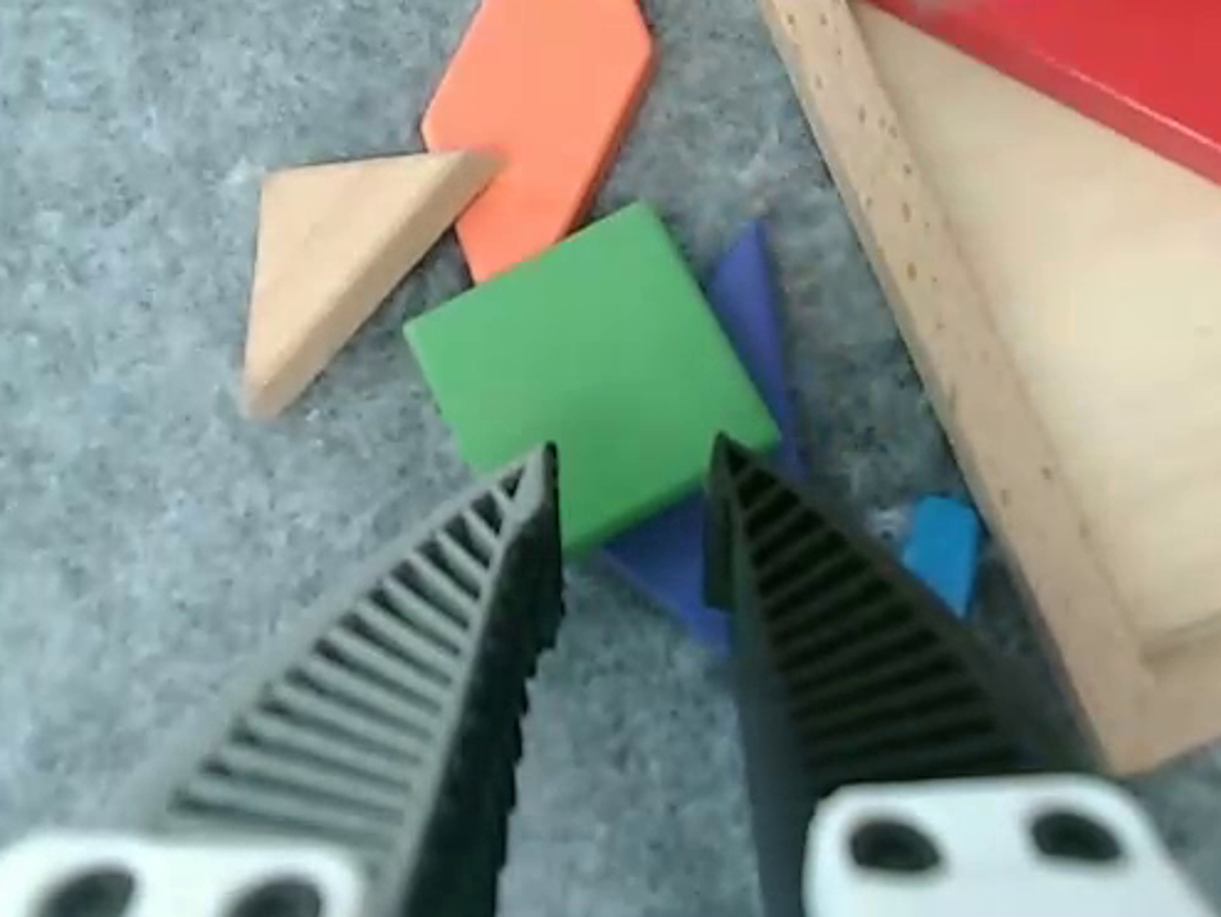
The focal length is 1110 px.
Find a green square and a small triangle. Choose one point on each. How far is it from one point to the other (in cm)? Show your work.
Green square: pixel (594, 352), depth ≈ 13.7 cm
Small triangle: pixel (342, 228), depth ≈ 15.4 cm
Difference in the image plane ≈ 4.0 cm
Depth difference = 15.4 − 13.7 = 1.7 cm
Straight-line distance = √(difference in the image plane² + depth difference²) = √(4.0² + 1.7²) = 4.3 cm
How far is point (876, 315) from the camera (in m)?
0.154
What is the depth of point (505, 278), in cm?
14.0
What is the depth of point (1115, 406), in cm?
14.8
